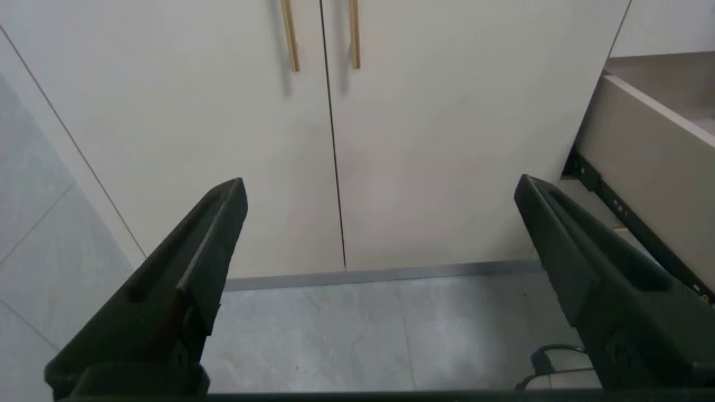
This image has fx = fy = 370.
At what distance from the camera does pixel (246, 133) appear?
58.1cm.
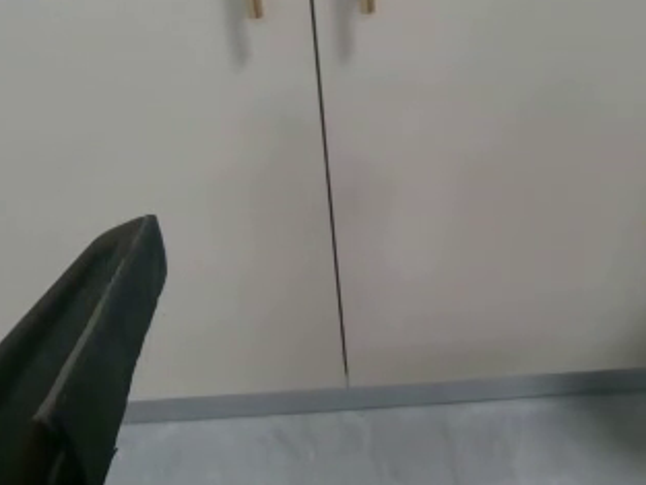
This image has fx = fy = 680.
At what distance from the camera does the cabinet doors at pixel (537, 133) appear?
59.7cm.
